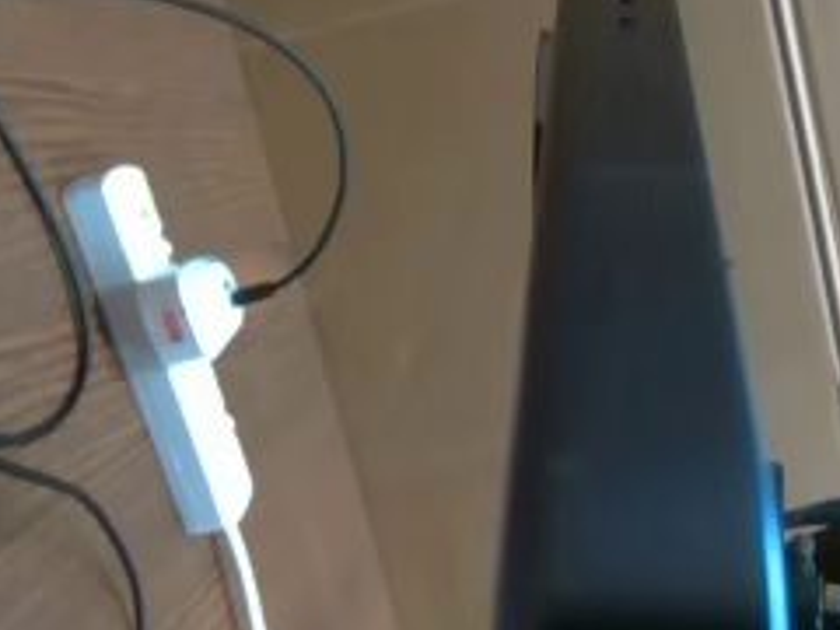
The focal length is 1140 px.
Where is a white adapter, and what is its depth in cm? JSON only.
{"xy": [169, 299], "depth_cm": 58.6}
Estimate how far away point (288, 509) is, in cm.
80.1
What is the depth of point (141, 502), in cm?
59.2
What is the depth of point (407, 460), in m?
0.987
